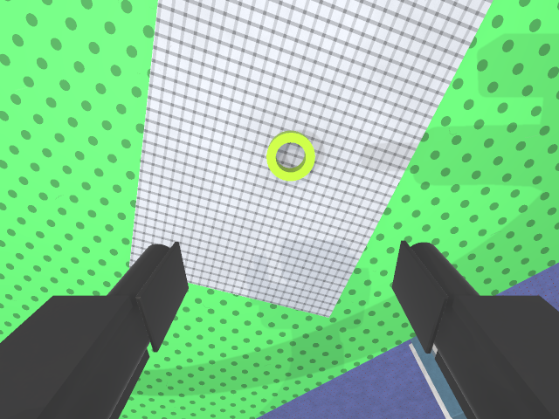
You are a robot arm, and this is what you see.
What's the range from the camera to the roll of tape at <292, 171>?

Around 29.1 centimetres.

Are your fingers closer to the surface at <108, 12> or the surface at <257, 243>?

The surface at <257, 243>.

Gripper pointing at the roll of tape with under 4.2 centimetres of offset from its axis?

Yes.

Determine how far the end effector tips are from the surface at <259, 367>.

Around 41.3 centimetres.

